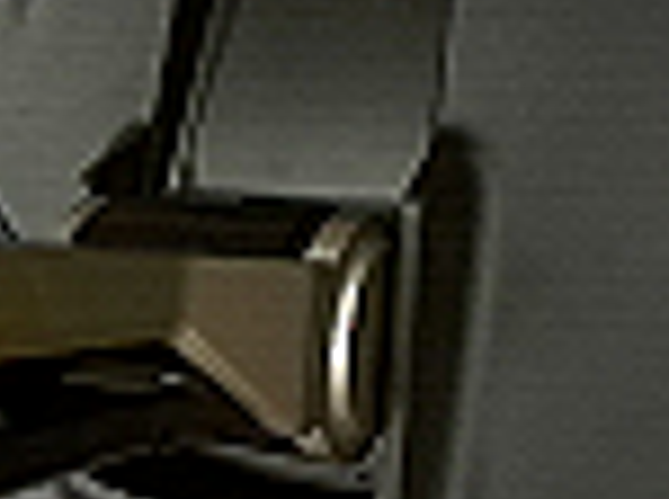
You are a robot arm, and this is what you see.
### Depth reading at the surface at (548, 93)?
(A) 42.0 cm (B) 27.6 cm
(A)

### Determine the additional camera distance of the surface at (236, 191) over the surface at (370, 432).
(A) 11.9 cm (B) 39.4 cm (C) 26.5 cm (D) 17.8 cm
(A)

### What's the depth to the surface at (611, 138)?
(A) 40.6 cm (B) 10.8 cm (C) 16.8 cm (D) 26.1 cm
(A)

